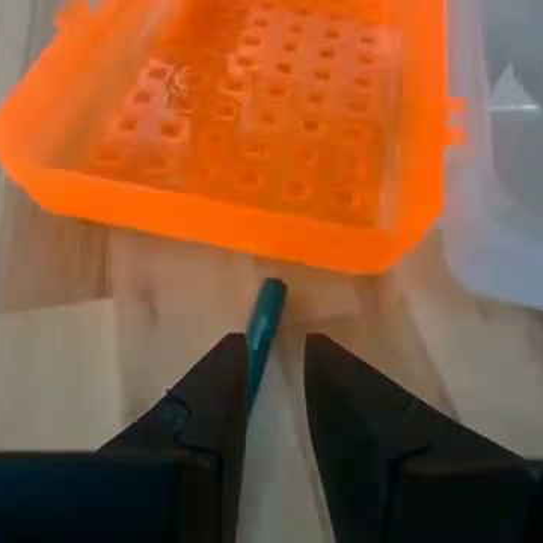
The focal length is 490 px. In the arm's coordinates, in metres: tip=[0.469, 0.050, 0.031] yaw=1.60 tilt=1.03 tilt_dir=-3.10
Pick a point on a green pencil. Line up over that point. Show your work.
Green pencil: at (263, 323)
Going straight down, the gripper lands at: (278, 401)
Gap right in the picture ≈ -0.003 m
Gap up in the picture ≈ 0.020 m
Picture right, in the arm's axes = (cos(yaw), sin(yaw)) = (cos(1.60), sin(1.60)) = (-0.029, 1.000)
Picture up, in the arm's axes = (-sin(yaw), cos(yaw)) = (-1.000, -0.029)
Move = gap right × picture right + gap up × picture up = -0.003 × (-0.029, 1.000) + 0.020 × (-1.000, -0.029) = (-0.020, -0.004) m
Target = tip + move = (0.469, 0.050) + (-0.020, -0.004) = (0.449, 0.046) m
Distance to move = √((-0.020)² + (-0.004)²) = 0.02040 m
Lined up already (within 0.02 m)? 0.02040 ≥ 0.02, so no
